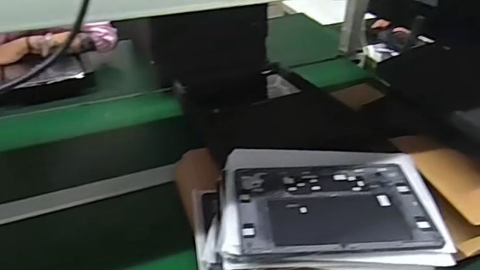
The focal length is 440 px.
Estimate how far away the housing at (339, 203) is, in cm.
61.3
